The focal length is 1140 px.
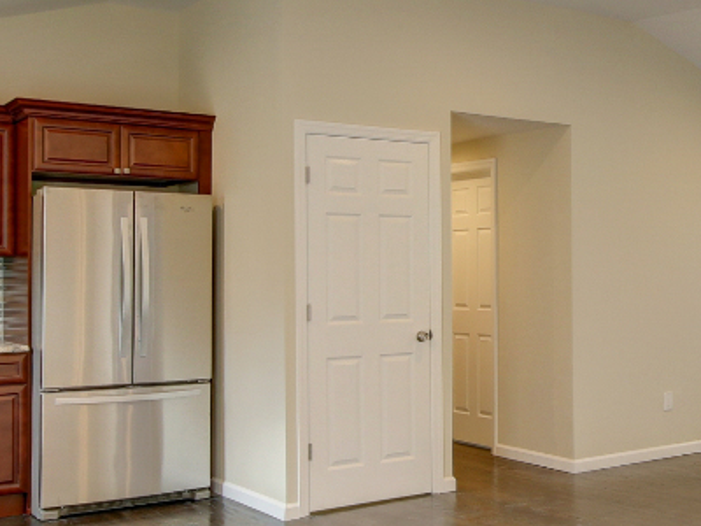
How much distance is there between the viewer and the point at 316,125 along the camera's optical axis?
584cm

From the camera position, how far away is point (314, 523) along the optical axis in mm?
5646

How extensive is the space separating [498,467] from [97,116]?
120 inches

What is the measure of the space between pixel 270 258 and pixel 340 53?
43.3 inches

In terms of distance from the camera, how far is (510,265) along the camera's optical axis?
7.23 metres

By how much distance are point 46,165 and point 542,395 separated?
3.09m

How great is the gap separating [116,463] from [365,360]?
51.5 inches

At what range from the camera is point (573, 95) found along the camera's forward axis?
22.0ft

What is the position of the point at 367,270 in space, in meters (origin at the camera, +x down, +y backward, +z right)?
(0.04, -6.04, 0.11)

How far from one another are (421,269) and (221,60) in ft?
5.18

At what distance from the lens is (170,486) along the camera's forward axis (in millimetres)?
6187

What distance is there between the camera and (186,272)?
6187mm

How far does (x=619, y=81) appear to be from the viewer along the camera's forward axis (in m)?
6.92

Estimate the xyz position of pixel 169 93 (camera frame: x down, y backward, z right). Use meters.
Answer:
(-1.01, -7.06, -1.03)

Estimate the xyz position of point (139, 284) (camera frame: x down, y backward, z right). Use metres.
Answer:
(0.10, -6.06, -1.01)

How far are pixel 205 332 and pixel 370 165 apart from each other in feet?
4.01

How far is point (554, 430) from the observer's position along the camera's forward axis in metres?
6.87

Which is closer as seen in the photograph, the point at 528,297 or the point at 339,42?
the point at 339,42

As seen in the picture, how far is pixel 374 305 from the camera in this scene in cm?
606
